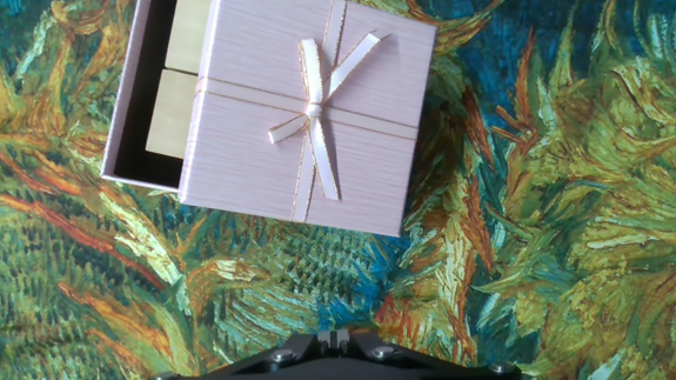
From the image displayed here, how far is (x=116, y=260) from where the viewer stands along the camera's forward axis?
1.394ft

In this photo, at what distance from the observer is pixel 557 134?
426 millimetres

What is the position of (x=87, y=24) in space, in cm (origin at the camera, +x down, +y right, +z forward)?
(-13.3, -20.1, 43.1)

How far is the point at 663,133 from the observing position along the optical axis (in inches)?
16.77

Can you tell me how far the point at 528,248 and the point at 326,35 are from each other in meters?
0.230

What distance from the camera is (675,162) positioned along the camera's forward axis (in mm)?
425

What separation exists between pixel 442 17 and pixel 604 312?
269mm

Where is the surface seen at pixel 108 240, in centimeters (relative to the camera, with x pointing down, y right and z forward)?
(4.0, -18.2, 42.6)

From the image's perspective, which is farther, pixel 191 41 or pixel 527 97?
pixel 527 97

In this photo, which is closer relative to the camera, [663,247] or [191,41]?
[191,41]

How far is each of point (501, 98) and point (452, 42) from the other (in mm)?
60

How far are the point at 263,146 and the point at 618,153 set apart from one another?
0.937ft

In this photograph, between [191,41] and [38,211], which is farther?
[38,211]

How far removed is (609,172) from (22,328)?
480 millimetres

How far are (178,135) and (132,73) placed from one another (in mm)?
52

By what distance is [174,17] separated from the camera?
1.216 ft

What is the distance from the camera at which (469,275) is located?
16.61 inches

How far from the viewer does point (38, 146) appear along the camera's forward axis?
0.424m

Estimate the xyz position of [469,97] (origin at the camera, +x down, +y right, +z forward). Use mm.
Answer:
(-75, 106, 428)

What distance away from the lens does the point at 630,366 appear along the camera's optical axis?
42.0cm

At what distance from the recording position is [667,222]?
1.390ft
